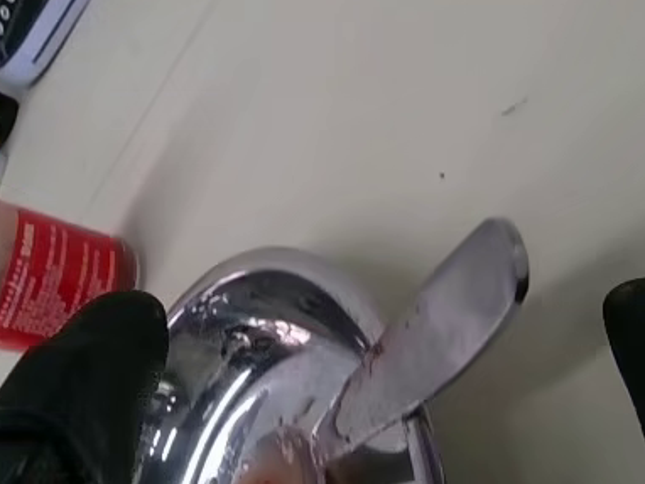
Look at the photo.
[request] Find the depth of the spoon seen at <402, 368>. Answer in centimetres. Answer in a sentence.
[reply] Its depth is about 10.5 cm.
[request] Find the depth of the surface at <546, 466>. Answer in centimetres. Answer in a sentence.
[reply] Its depth is about 10.9 cm.
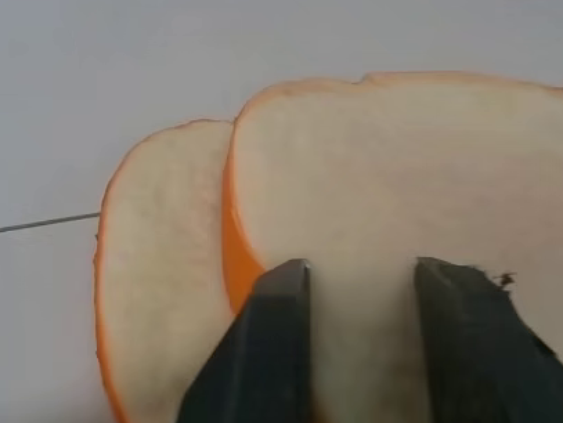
[request] Find the depth of the surface at <74, 237>. Answer in centimetres. Answer in a sentence.
[reply] Its depth is about 13.5 cm.
[request] Find the depth of the surface at <252, 266>. Answer in centimetres. Answer in a sentence.
[reply] Its depth is about 11.0 cm.
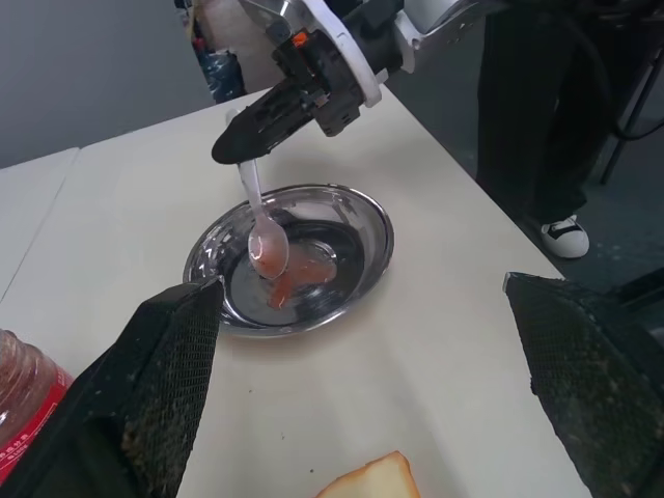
[request] Find the depth of the small silvery metal spoon seen at <259, 223>. Answer in centimetres. Answer in a sentence.
[reply] Its depth is about 30.6 cm.
[request] Find the depth of the surface at <14, 358>. Answer in centimetres. Answer in a sentence.
[reply] Its depth is about 18.4 cm.
